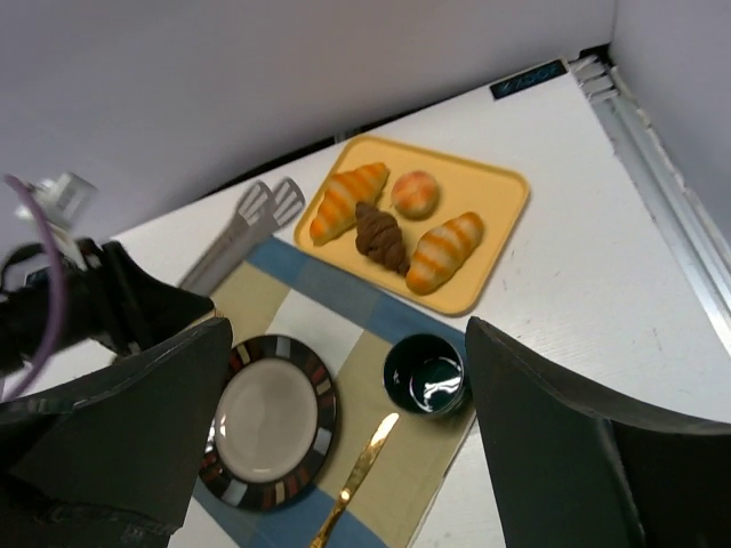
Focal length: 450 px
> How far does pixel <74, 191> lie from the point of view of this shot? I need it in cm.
34.6 cm
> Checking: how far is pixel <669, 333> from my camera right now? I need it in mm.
476 mm
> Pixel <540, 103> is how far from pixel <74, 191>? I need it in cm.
59.4 cm
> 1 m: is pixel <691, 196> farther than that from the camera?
No
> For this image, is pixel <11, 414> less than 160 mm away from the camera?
Yes
